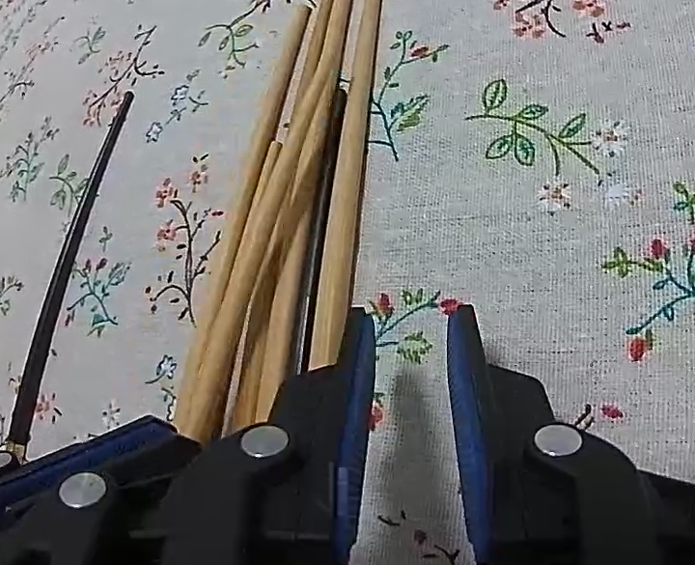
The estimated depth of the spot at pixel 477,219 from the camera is 14.8 centimeters.
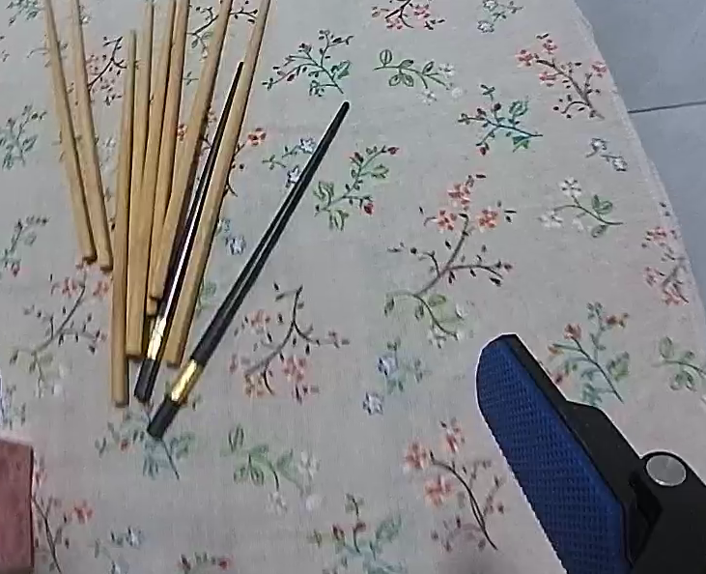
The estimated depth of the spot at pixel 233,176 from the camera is 30.6 centimeters.
